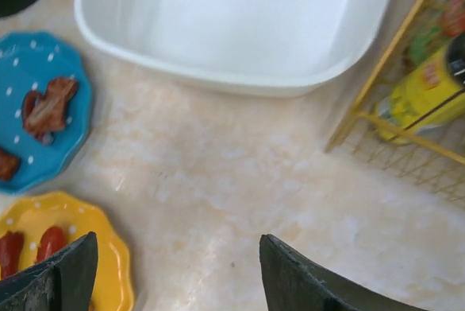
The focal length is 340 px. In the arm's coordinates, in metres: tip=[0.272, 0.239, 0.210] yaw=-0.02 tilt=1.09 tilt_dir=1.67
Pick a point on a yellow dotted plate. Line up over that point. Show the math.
Yellow dotted plate: pixel (39, 212)
Going straight down, the gripper lands at: (226, 254)
Offset right in the image: about -0.205 m
Offset up in the image: about 0.046 m
Image right, in the arm's axes = (cos(yaw), sin(yaw)) = (cos(-0.02), sin(-0.02)) = (1.000, -0.020)
Image up, in the arm's axes = (-sin(yaw), cos(yaw)) = (0.020, 1.000)
Move = offset right * image right + offset up * image up = -0.205 * (1.000, -0.020) + 0.046 * (0.020, 1.000) = (-0.204, 0.050) m
Goal = tip + move = (0.272, 0.239) + (-0.204, 0.050) = (0.068, 0.289) m
Length of the move = sqrt((-0.204)^2 + 0.050^2) = 0.210 m
Lined up before the move (within 0.02 m)? 0.210 >= 0.02, so no
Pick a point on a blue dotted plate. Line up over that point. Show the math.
Blue dotted plate: pixel (17, 64)
Going straight down, the gripper lands at: (226, 254)
Offset right in the image: about -0.248 m
Offset up in the image: about 0.230 m
Image right, in the arm's axes = (cos(yaw), sin(yaw)) = (cos(-0.02), sin(-0.02)) = (1.000, -0.020)
Image up, in the arm's axes = (-sin(yaw), cos(yaw)) = (0.020, 1.000)
Move = offset right * image right + offset up * image up = -0.248 * (1.000, -0.020) + 0.230 * (0.020, 1.000) = (-0.243, 0.235) m
Goal = tip + move = (0.272, 0.239) + (-0.243, 0.235) = (0.029, 0.474) m
Length of the move = sqrt((-0.243)^2 + 0.235^2) = 0.338 m
Lined up before the move (within 0.02 m)? 0.338 >= 0.02, so no
